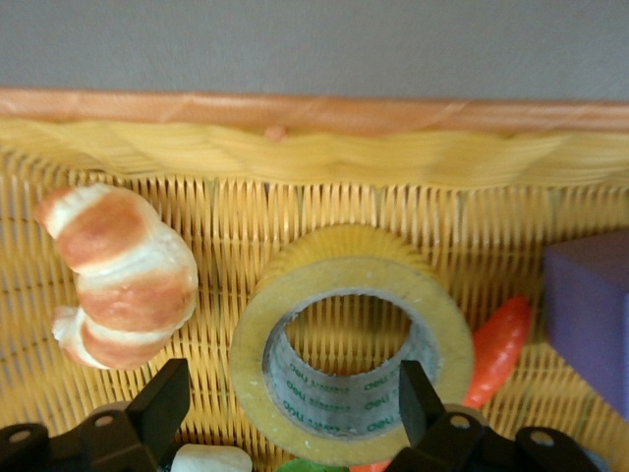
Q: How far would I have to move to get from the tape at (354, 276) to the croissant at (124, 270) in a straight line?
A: 10.0 centimeters
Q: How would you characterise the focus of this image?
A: The image is slightly soft and blurry.
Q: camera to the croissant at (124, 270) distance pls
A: 16.6 centimeters
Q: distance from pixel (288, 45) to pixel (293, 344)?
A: 16.3 centimeters
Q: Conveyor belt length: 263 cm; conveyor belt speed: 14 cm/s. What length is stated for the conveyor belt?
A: The stated length of the conveyor belt is 263 cm.
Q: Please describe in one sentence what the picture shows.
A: The picture shows a yellow woven basket holding a croissant-shaped item, a roll of tape, a purple block and a few partly hidden objects, with two black gripper fingers at the bottom edge.
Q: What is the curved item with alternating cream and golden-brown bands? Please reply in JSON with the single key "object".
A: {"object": "croissant"}
